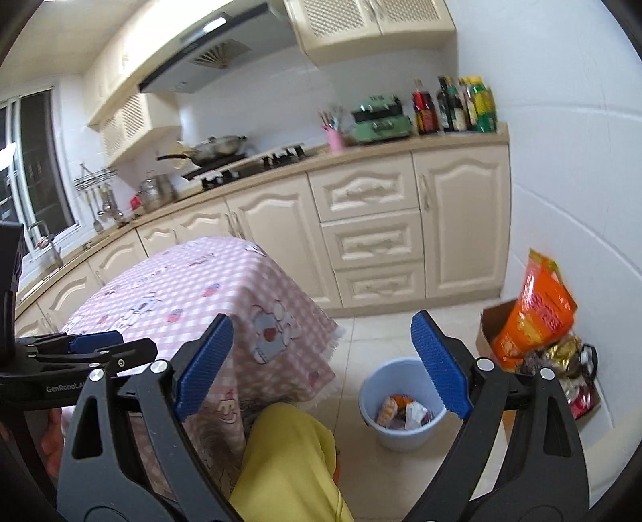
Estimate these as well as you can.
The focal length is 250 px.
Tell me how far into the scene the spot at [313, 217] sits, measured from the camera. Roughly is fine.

About 1012 mm.

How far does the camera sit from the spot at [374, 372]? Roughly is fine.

About 624 mm.

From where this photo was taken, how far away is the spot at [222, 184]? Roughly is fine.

About 1109 mm.

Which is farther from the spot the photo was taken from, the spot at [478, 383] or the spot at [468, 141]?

The spot at [468, 141].

